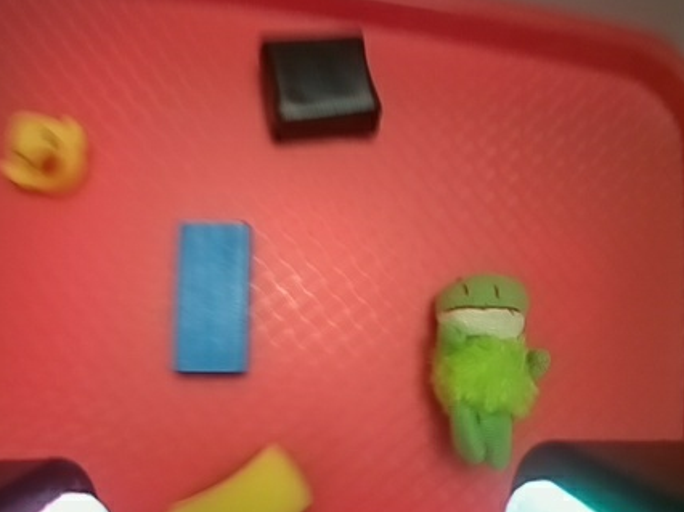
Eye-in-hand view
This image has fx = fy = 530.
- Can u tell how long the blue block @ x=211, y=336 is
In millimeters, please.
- about 62 millimeters
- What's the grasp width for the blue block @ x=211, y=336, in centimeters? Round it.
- about 3 centimeters
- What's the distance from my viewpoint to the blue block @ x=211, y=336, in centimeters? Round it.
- about 22 centimeters
